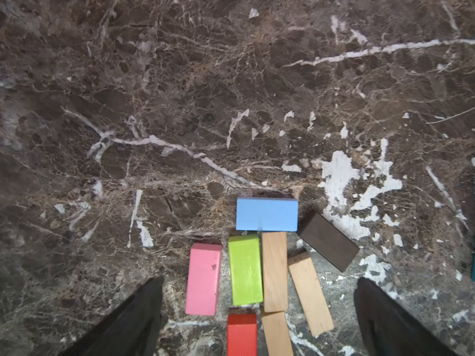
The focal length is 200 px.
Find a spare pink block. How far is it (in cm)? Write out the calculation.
Pixel: (203, 279)
Opposite edges: (188, 278), (218, 281)
Size in pixels = √((218 − 188)² + (281 − 278)²) = 30 px
True size ≈ 2.9 cm
Distance from the camera = focal length × true size ÷ size in pixels = 200 × 2.9 ÷ 30 = 19.3 cm
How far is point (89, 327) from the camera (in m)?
0.20
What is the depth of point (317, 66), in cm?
21.1
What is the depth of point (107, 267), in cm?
20.2
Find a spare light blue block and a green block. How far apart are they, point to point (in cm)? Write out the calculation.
Spare light blue block: pixel (266, 214), depth ≈ 19.6 cm
Green block: pixel (245, 269), depth ≈ 19.7 cm
Offset in the image plane ≈ 5.5 cm
Depth offset = 19.7 − 19.6 = 0.1 cm
Straight-line distance = √(offset in the image plane² + depth offset²) = √(5.5² + 0.1²) = 5.5 cm
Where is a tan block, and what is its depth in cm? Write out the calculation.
Pixel: (275, 272)
Opposite edges: (274, 232), (276, 311)
Size in pixels = √((276 − 274)² + (311 − 232)²) = 79 px
True size ≈ 7.5 cm
Distance from the camera = focal length × true size ÷ size in pixels = 200 × 7.5 ÷ 79 = 19.0 cm
